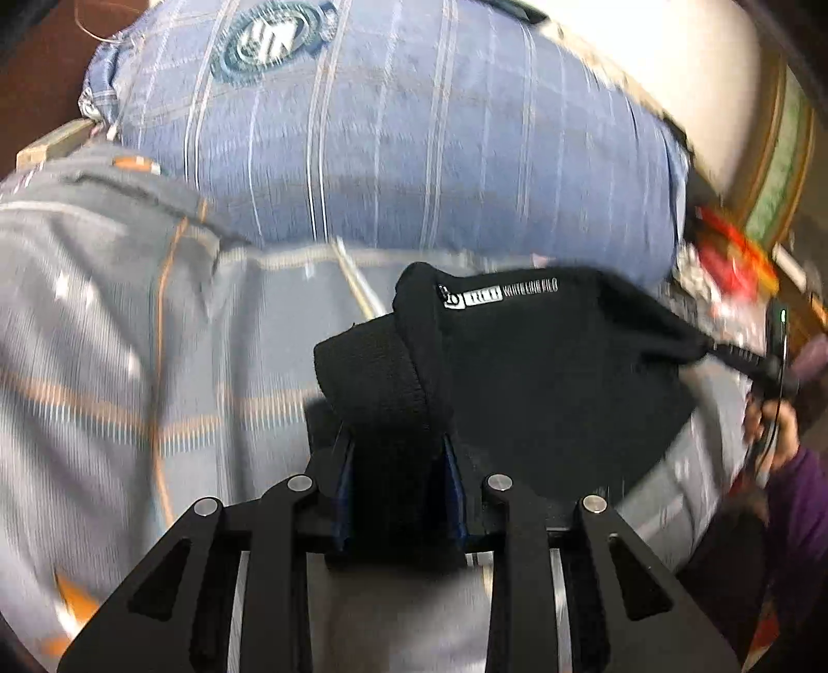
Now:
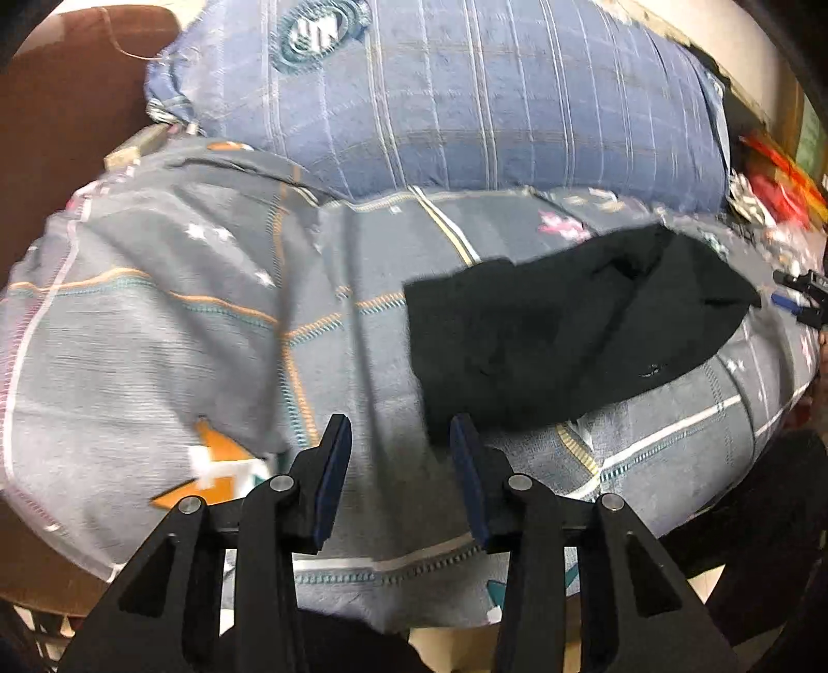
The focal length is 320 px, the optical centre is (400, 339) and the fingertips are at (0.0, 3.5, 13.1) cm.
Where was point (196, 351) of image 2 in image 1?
[44, 478]
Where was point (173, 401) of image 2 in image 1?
[26, 547]
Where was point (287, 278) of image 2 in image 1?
[164, 364]
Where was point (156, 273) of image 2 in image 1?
[7, 347]
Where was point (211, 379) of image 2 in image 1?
[63, 517]
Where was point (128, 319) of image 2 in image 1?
out of view
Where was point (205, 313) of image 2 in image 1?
[54, 418]
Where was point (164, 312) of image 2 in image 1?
[7, 416]
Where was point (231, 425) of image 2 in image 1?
[89, 574]
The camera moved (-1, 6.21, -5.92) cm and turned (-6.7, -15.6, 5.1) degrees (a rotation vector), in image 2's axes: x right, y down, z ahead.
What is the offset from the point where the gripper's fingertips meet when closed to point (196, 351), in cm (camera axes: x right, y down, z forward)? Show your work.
In image 1: (44, 478)
Lens distortion: too large to triangulate
Depth by eye ≈ 17.4 cm
Right of the camera ≈ -13.0 cm
Down from the camera ≈ 0.8 cm
Offset = (right, down, depth) - fingertips = (-13.0, 0.8, 17.4) - (0.0, 3.5, 13.1) = (-13.0, -2.7, 4.3) cm
Between the fingers? no
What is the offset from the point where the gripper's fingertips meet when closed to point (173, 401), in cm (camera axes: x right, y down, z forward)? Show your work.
In image 1: (26, 547)
Lens distortion: too large to triangulate
Depth by eye ≈ 14.0 cm
Right of the camera ≈ -12.4 cm
Down from the camera ≈ 3.4 cm
Offset = (right, down, depth) - fingertips = (-12.4, 3.4, 14.0) - (0.0, 3.5, 13.1) = (-12.4, -0.1, 0.9) cm
Between the fingers? no
